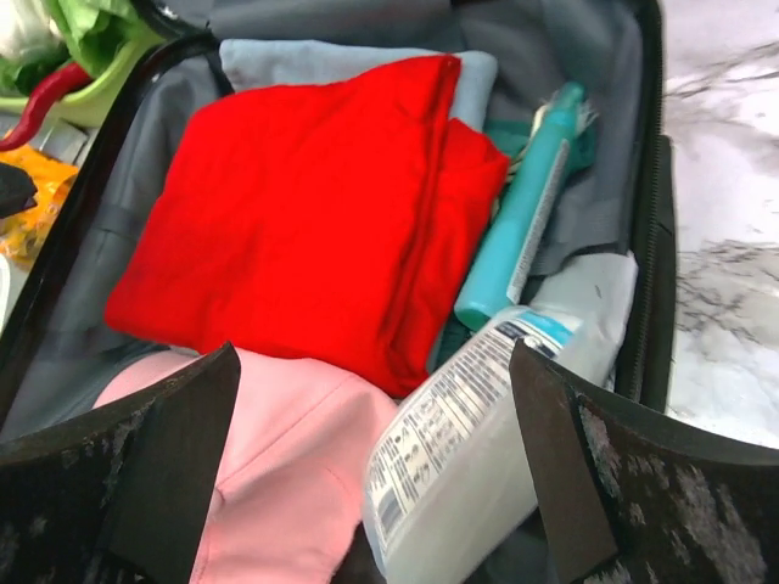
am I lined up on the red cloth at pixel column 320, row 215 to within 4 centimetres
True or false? false
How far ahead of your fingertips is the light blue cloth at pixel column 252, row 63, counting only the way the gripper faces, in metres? About 0.284 metres.
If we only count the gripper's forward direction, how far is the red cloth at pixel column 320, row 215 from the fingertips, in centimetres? About 14.1 centimetres.
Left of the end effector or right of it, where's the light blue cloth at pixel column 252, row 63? For the light blue cloth at pixel column 252, row 63, it's left.
